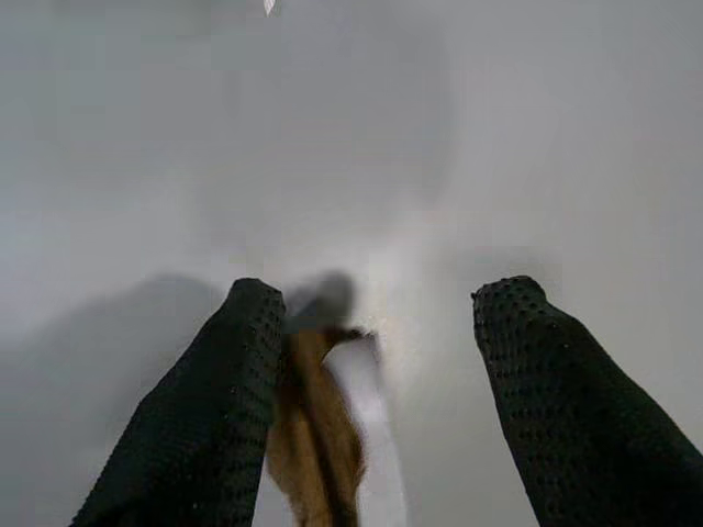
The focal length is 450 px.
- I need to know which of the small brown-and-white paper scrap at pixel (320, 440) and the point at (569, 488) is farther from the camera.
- The small brown-and-white paper scrap at pixel (320, 440) sits farther back.
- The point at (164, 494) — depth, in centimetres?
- The camera is 5.1 centimetres from the point at (164, 494).
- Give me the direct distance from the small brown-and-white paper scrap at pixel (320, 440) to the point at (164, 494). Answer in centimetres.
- About 5.8 centimetres apart.
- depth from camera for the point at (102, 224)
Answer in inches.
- Somewhere near 4.1 inches.
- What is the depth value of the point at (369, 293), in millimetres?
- 124 millimetres or so.
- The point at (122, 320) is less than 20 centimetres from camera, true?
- yes
